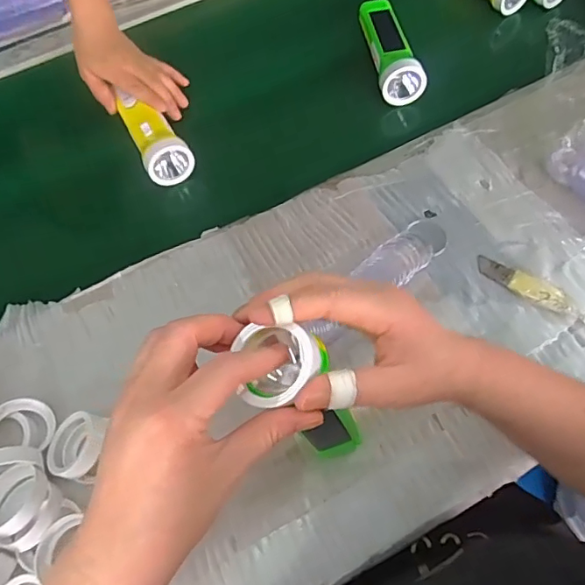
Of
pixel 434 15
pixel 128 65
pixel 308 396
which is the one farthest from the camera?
pixel 434 15

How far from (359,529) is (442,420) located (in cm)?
11.1

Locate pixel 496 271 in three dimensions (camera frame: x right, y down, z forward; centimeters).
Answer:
(19.9, -2.0, 48.3)

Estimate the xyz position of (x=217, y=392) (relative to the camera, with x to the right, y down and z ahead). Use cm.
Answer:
(-3.8, 5.0, 25.6)

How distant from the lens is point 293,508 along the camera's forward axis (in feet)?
1.33

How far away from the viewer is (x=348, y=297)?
0.29 meters

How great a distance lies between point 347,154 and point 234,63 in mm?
212

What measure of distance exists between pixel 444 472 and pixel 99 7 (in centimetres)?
59.5

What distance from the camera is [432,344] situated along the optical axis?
30.5cm

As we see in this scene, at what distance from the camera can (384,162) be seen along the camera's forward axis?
55.1 cm

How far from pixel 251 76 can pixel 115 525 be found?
0.61 meters

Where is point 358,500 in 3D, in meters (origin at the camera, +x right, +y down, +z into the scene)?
(0.053, 0.165, 0.403)

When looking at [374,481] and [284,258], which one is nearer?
[374,481]

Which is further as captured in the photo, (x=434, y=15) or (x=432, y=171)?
(x=434, y=15)

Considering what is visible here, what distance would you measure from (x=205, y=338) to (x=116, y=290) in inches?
10.11

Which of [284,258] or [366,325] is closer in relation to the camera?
[366,325]

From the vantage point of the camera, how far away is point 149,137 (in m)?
0.55

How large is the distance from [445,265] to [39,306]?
402mm

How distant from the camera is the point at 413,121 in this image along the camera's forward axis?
609 mm

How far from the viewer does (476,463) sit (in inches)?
16.06

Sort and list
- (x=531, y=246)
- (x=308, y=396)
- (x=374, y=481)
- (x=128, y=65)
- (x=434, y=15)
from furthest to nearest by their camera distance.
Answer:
(x=434, y=15) > (x=128, y=65) > (x=531, y=246) > (x=374, y=481) > (x=308, y=396)

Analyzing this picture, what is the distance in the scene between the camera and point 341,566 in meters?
0.39

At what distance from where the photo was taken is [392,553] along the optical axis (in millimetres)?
386
